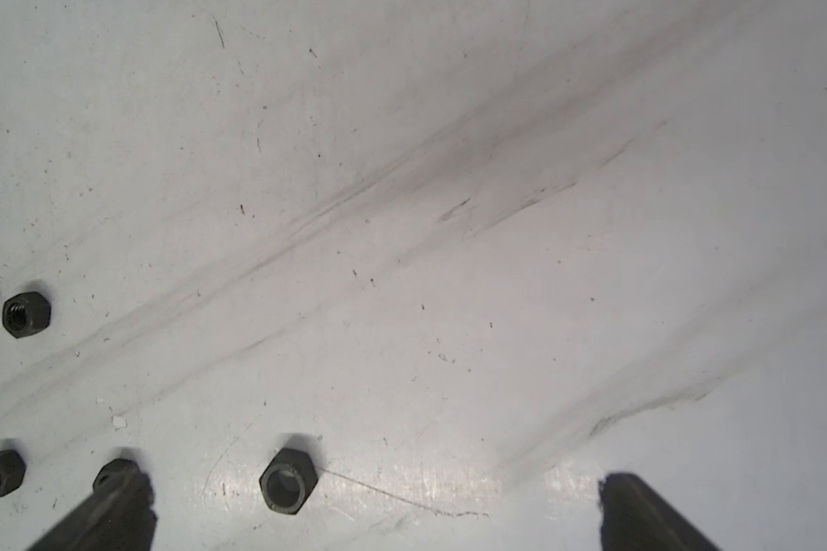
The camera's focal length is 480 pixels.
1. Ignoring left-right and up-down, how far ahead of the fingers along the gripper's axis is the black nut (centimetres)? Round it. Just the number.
9
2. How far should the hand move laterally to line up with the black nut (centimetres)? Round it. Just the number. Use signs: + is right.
-4
